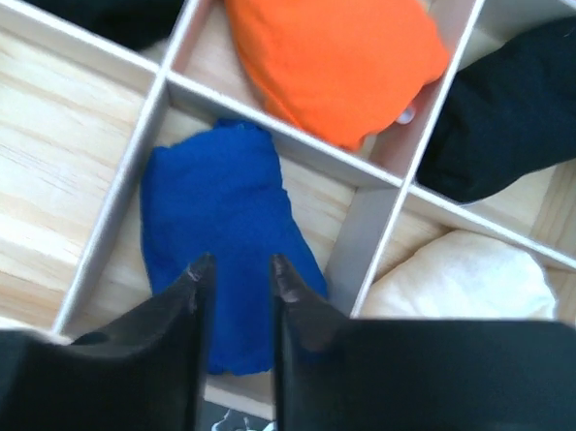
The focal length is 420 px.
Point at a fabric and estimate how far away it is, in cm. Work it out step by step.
Position in the image: (341, 52)
Opposite edges: (242, 62), (447, 62)
Size in the image = 447 − 242 = 205 px
True size ≈ 8.7 cm
Distance from the camera = focal length × true size ÷ size in the image = 420 × 8.7 ÷ 205 = 17.8 cm
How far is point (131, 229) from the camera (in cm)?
20.2
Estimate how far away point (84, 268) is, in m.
0.157
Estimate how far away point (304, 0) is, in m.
0.164
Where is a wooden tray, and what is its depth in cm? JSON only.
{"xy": [14, 113], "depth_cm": 19.1}
